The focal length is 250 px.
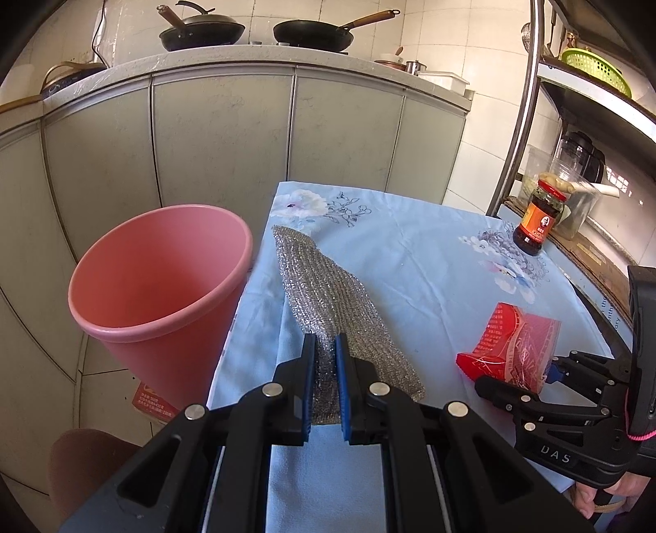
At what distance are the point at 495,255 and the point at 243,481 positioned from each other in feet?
1.360

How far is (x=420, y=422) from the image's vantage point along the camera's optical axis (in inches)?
2.42

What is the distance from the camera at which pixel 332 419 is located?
0.363 ft

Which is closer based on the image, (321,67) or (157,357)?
(157,357)

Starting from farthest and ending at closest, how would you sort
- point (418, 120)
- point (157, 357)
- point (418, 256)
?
point (418, 120), point (418, 256), point (157, 357)

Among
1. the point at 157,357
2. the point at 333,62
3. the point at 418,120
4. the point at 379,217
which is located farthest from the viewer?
the point at 418,120

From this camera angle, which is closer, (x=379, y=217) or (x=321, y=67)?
(x=379, y=217)

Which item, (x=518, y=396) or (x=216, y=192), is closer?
(x=518, y=396)

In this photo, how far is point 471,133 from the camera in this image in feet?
2.731

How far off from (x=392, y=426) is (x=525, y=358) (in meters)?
0.146

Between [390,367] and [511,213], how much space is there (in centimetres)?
54.5

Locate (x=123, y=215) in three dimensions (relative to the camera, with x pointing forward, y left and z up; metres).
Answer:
(0.555, 0.602, 0.188)

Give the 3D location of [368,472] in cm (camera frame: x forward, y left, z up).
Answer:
(11.2, -2.4, -11.1)

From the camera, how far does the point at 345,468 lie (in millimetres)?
113

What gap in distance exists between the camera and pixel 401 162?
86.4 centimetres

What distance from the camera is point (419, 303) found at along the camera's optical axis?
22.8 cm

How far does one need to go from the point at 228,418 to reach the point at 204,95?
710mm

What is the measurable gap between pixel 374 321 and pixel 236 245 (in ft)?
0.623

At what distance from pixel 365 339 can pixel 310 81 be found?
0.720 metres

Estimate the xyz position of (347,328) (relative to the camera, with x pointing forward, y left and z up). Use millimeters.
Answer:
(145, -12, -29)

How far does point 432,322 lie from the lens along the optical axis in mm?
212

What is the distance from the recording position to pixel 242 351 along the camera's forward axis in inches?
6.17

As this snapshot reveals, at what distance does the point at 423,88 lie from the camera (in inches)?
26.14
